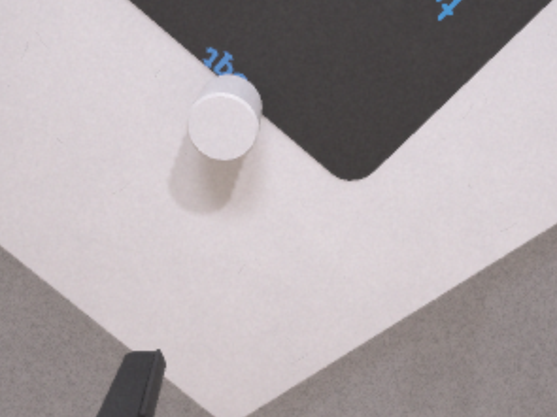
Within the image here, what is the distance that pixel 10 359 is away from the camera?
1.236 metres

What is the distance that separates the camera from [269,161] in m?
0.297

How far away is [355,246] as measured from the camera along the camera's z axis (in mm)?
321

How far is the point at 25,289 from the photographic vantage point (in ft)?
3.779

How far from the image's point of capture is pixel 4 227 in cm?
31.8

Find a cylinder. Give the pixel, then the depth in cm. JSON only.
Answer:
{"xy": [225, 119], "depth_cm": 24.5}
